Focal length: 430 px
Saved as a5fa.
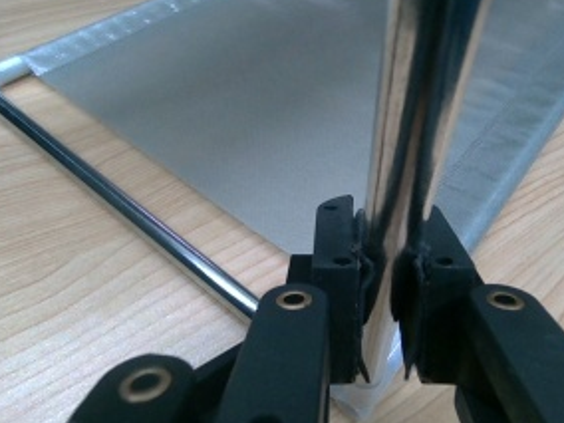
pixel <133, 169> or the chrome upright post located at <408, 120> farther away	pixel <133, 169>
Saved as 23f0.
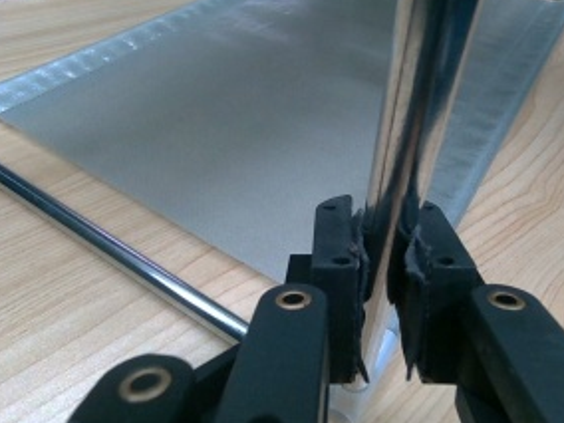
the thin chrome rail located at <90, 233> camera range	20.5 centimetres
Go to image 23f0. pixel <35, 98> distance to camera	27.8 centimetres
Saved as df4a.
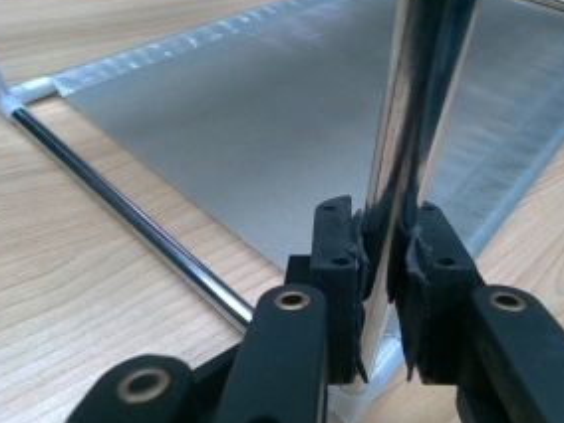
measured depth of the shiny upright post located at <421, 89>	6.7 centimetres
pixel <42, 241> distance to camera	20.3 centimetres
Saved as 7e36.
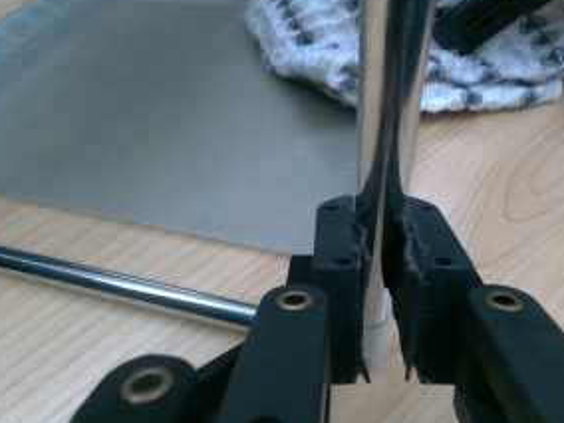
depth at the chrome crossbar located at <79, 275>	16.8 centimetres
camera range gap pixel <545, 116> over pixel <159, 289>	4.6 centimetres
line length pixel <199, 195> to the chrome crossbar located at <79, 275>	5.5 centimetres
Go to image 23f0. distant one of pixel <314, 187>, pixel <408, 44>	pixel <314, 187>
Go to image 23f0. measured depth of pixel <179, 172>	23.3 centimetres
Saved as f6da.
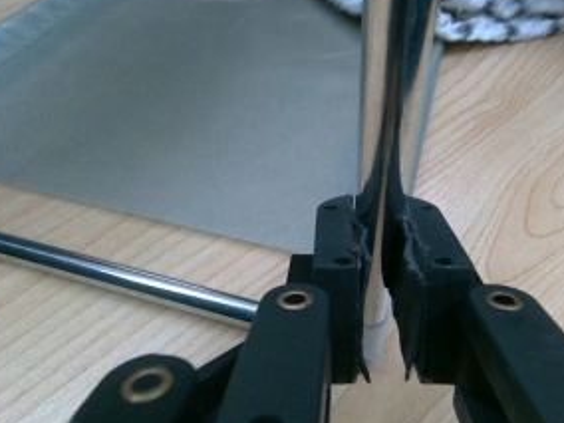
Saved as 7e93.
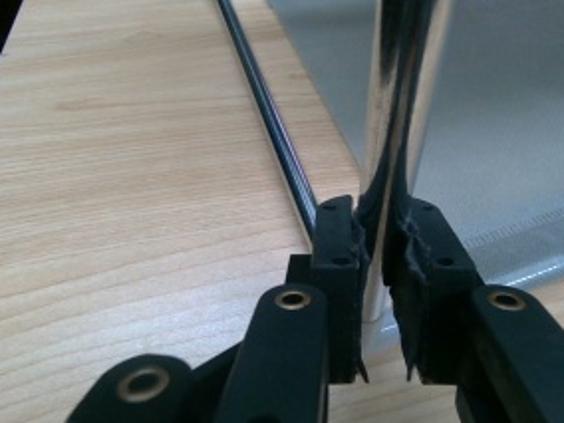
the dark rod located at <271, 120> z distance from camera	20.9 centimetres
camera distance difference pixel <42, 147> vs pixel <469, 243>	4.8 centimetres
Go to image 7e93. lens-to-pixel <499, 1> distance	27.1 centimetres
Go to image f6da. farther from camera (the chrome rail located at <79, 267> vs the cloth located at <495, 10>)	the cloth
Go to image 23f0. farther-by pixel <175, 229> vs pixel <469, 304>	13.7 centimetres
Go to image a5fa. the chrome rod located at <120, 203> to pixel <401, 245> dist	15.1 centimetres
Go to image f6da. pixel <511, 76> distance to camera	23.3 centimetres
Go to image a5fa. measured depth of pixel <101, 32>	29.7 centimetres
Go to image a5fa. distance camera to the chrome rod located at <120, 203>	19.8 centimetres
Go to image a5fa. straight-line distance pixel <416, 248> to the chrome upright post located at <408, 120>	2.9 centimetres
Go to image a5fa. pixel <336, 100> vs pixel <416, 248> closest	pixel <416, 248>
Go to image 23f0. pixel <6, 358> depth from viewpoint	16.6 centimetres
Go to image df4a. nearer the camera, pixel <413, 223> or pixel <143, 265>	pixel <413, 223>
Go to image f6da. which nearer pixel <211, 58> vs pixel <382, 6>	pixel <382, 6>
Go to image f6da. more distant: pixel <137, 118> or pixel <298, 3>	pixel <298, 3>
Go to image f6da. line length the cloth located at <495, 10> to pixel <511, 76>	5.0 centimetres
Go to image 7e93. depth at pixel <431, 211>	9.4 centimetres
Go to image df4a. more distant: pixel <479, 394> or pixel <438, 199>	pixel <438, 199>
